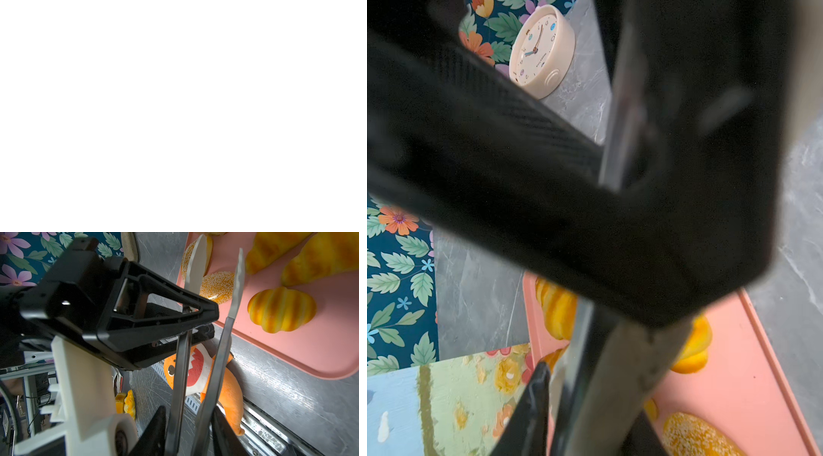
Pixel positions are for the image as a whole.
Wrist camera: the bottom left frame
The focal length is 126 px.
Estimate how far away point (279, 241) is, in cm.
19.0
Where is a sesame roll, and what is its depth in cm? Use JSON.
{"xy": [217, 286], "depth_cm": 24.6}
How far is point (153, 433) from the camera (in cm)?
6.4
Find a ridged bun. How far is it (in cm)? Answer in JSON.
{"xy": [281, 309], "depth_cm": 18.5}
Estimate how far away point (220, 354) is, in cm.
10.0
